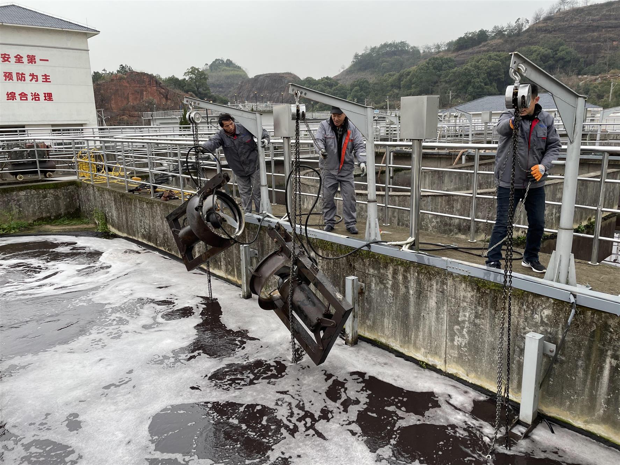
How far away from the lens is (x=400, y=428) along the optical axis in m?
4.01

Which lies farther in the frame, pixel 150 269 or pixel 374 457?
pixel 150 269

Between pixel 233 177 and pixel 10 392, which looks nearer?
pixel 10 392

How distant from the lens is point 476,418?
4074mm

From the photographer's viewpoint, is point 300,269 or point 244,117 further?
point 244,117

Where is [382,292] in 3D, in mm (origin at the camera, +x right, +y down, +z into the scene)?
(800, 663, 5211)

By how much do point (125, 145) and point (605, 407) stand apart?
19588 millimetres

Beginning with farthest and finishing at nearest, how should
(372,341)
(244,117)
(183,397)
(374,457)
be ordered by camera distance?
(244,117)
(372,341)
(183,397)
(374,457)

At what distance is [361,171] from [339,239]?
0.86 meters

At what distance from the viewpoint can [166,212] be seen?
8.99 m

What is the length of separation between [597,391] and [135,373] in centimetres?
433

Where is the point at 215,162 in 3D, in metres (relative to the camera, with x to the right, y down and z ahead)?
(-1.45, -1.08, 7.20)

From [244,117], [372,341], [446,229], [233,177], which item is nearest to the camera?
[372,341]

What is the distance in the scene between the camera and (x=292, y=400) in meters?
4.47

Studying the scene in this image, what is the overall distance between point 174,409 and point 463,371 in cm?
277

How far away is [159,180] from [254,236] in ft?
17.4

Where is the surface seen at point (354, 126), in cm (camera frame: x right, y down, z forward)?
(55, -132, 584)

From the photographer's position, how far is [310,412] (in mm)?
4281

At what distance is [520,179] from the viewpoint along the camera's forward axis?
419 cm

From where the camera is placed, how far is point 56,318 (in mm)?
6574

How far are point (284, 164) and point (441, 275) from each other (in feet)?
9.72

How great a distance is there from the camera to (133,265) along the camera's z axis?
895 centimetres

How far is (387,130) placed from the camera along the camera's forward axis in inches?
1065
